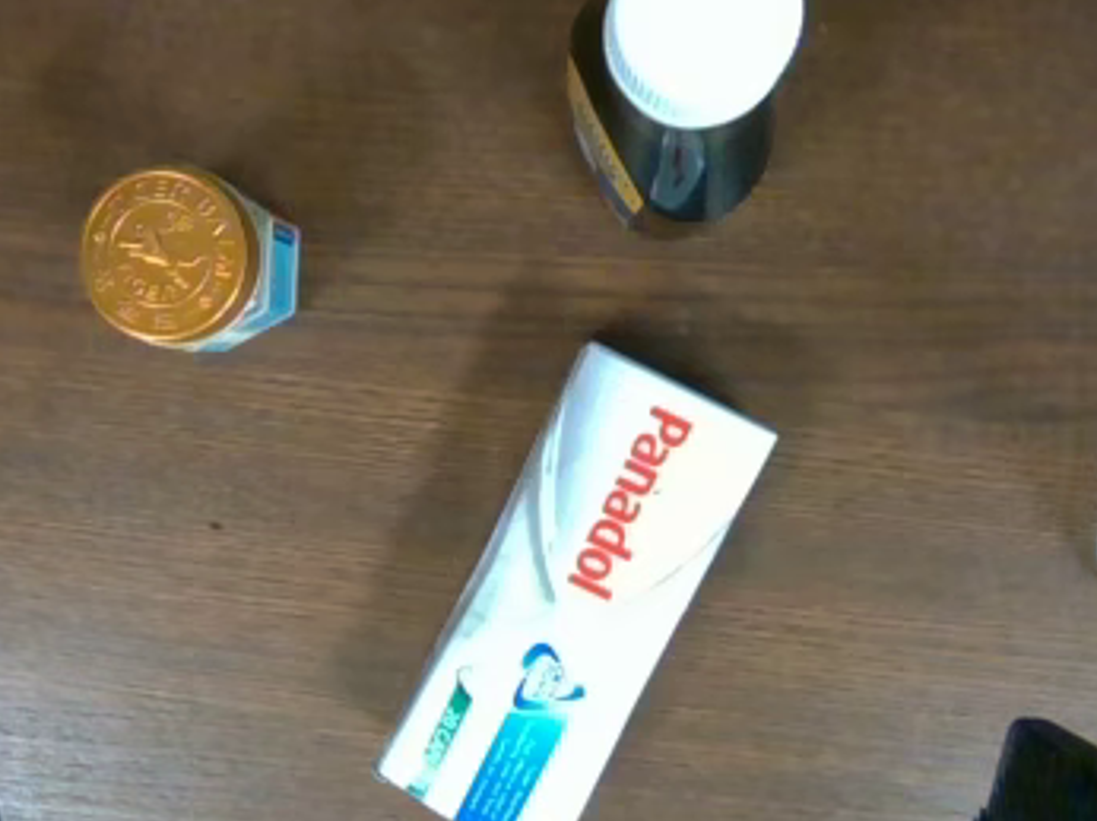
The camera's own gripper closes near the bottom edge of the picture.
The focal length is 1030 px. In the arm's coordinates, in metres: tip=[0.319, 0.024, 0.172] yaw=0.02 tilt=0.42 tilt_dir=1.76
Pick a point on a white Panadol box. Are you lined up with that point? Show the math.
White Panadol box: pixel (588, 600)
Spot straight below the gripper: (545, 531)
Error right in the image ~ 0.011 m
Error up in the image ~ -0.016 m
Image right, in the arm's axes = (cos(yaw), sin(yaw)) = (cos(0.02), sin(0.02)) = (1.000, 0.020)
Image up, in the arm's axes = (-sin(yaw), cos(yaw)) = (-0.020, 1.000)
Move = error right * image right + error up * image up = 0.011 * (1.000, 0.020) + (-0.016) * (-0.020, 1.000) = (0.011, -0.016) m
Goal = tip + move = (0.319, 0.024) + (0.011, -0.016) = (0.330, 0.008) m
Distance to move = sqrt(0.011**2 + (-0.016)**2) = 0.019 m
Lined up (within 0.02 m)? 0.019 < 0.02, so yes
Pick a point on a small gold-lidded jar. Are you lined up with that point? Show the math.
Small gold-lidded jar: pixel (179, 261)
Spot straight below the gripper: (545, 531)
Error right in the image ~ -0.081 m
Error up in the image ~ 0.062 m
Image right, in the arm's axes = (cos(yaw), sin(yaw)) = (cos(0.02), sin(0.02)) = (1.000, 0.020)
Image up, in the arm's axes = (-sin(yaw), cos(yaw)) = (-0.020, 1.000)
Move = error right * image right + error up * image up = -0.081 * (1.000, 0.020) + 0.062 * (-0.020, 1.000) = (-0.082, 0.060) m
Goal = tip + move = (0.319, 0.024) + (-0.082, 0.060) = (0.237, 0.084) m
Distance to move = sqrt((-0.082)**2 + 0.060**2) = 0.102 m
Lined up (within 0.02 m)? 0.102 >= 0.02, so no
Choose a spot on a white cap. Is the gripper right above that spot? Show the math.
White cap: pixel (686, 74)
Spot straight below the gripper: (545, 531)
Error right in the image ~ 0.025 m
Error up in the image ~ 0.086 m
Image right, in the arm's axes = (cos(yaw), sin(yaw)) = (cos(0.02), sin(0.02)) = (1.000, 0.020)
Image up, in the arm's axes = (-sin(yaw), cos(yaw)) = (-0.020, 1.000)
Move = error right * image right + error up * image up = 0.025 * (1.000, 0.020) + 0.086 * (-0.020, 1.000) = (0.023, 0.086) m
Goal = tip + move = (0.319, 0.024) + (0.023, 0.086) = (0.342, 0.110) m
Distance to move = sqrt(0.023**2 + 0.086**2) = 0.089 m
Lined up (within 0.02 m)? 0.089 >= 0.02, so no
